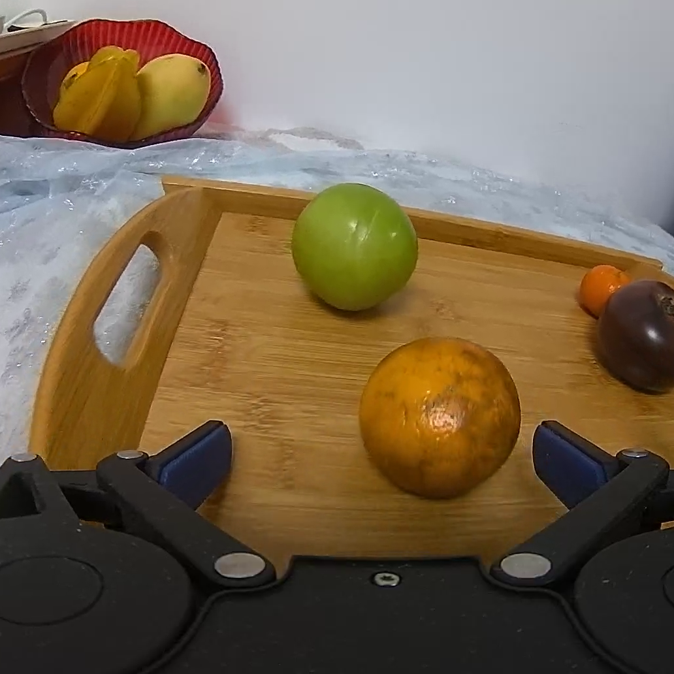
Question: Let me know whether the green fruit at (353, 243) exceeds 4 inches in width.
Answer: No

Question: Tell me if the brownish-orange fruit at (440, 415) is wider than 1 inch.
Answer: Yes

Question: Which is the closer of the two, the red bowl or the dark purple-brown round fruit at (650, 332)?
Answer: The dark purple-brown round fruit

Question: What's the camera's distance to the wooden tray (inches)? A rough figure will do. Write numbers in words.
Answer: Eight inches

